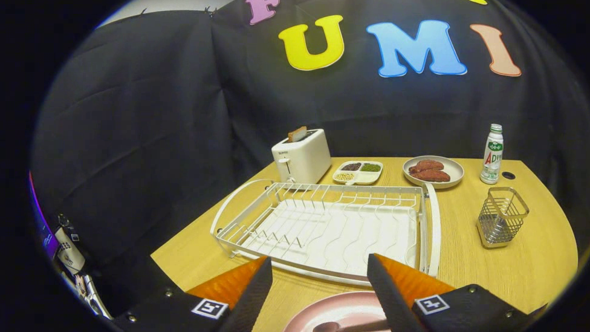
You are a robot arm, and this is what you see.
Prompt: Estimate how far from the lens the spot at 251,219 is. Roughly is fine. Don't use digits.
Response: fifty-one centimetres

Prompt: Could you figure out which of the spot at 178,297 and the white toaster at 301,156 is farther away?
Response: the white toaster at 301,156

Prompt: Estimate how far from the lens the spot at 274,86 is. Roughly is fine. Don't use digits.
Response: eighty-six centimetres

